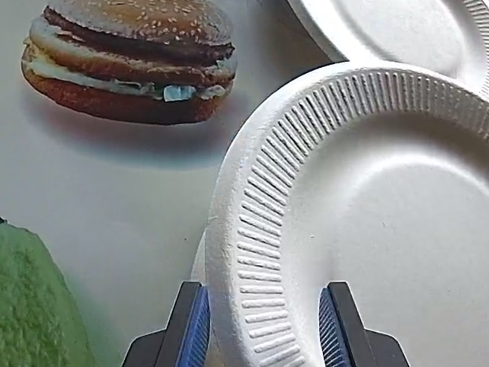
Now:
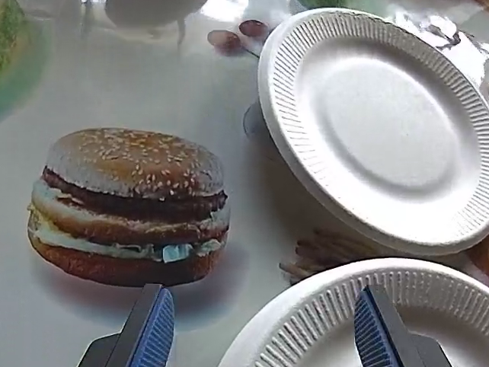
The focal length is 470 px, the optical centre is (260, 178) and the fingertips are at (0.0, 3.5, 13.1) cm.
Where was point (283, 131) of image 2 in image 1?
out of view
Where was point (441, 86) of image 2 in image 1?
out of view
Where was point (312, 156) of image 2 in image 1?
[324, 21]
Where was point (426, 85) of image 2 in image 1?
out of view
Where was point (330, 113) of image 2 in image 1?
out of view
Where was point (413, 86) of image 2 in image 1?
out of view
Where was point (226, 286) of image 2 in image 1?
[229, 129]
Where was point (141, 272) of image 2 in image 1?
[139, 109]
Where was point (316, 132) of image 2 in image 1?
[328, 3]
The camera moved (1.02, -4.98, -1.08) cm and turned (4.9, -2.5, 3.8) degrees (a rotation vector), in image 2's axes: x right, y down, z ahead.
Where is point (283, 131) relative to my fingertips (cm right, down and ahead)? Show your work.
In image 1: out of view, so can't triangulate
Depth ≈ 23.1 cm
Right of the camera = (x - centre x) · depth / focal length = (283 - 260) · 23.1 / 470 = 1.1 cm
Down from the camera = (y - centre y) · depth / focal length = (131 - 178) · 23.1 / 470 = -2.3 cm
From the fingertips = (right, down, depth) - fingertips = (1.1, -2.3, 23.1) - (0.0, 3.5, 13.1) = (1.1, -5.8, 10.0) cm
If I closed now, would that point be between the fingertips? no
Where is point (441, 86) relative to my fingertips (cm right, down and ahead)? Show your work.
In image 1: out of view, so can't triangulate
Depth ≈ 31.0 cm
Right of the camera ≈ 12.8 cm
Down from the camera ≈ -6.5 cm
From the fingertips = (right, down, depth) - fingertips = (12.8, -6.5, 31.0) - (0.0, 3.5, 13.1) = (12.8, -10.0, 17.9) cm
If I closed now, would that point be between the fingertips? no
